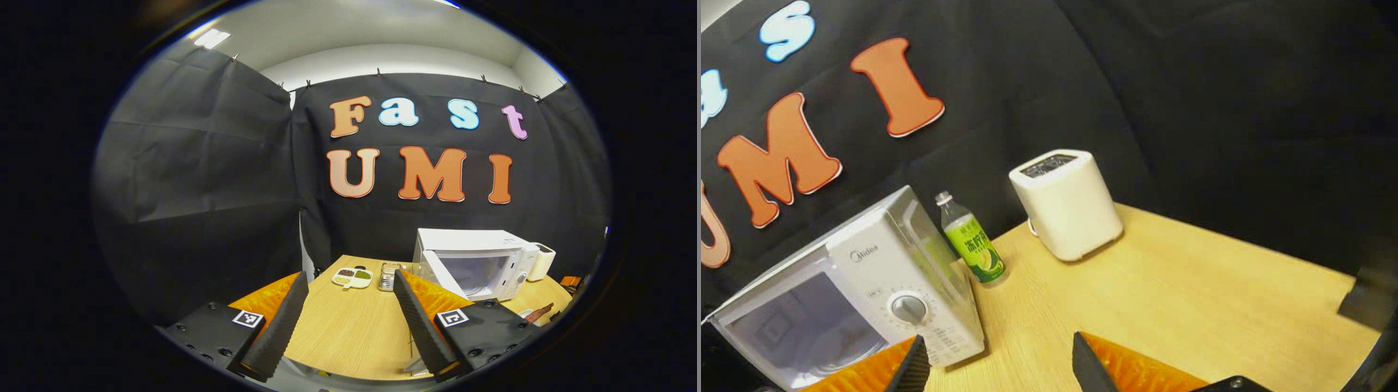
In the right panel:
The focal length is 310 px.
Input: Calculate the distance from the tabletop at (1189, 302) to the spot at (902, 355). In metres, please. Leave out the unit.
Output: 0.344
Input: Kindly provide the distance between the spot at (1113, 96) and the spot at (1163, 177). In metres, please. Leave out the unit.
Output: 0.326
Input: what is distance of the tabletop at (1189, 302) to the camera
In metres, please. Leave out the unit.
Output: 0.336
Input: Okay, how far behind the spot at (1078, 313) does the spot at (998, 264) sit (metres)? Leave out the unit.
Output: 0.128
